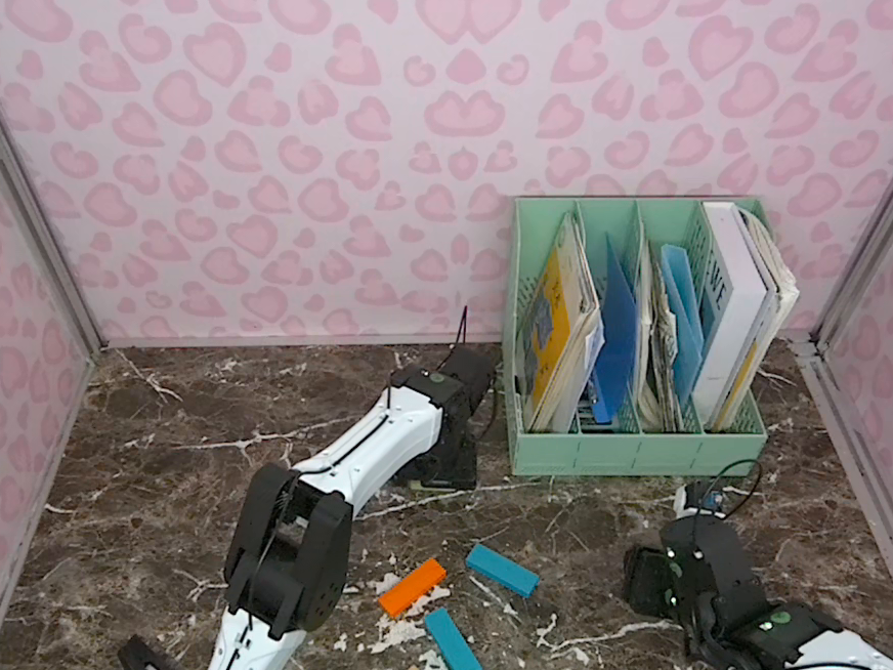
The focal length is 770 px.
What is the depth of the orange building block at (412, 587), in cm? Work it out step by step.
Edges: (383, 610), (441, 564)
Actual span ≈ 9.2 cm
Apparent span = √((441 − 383)² + (610 − 564)²) = 74 px
Depth = focal length × actual span ÷ apparent span = 770 × 9.2 ÷ 74 = 95.7 cm
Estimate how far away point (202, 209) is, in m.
1.089
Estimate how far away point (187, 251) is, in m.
1.147
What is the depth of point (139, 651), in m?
0.919
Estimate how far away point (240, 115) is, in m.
0.985
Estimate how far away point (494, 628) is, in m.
0.928
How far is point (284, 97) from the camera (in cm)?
97.0
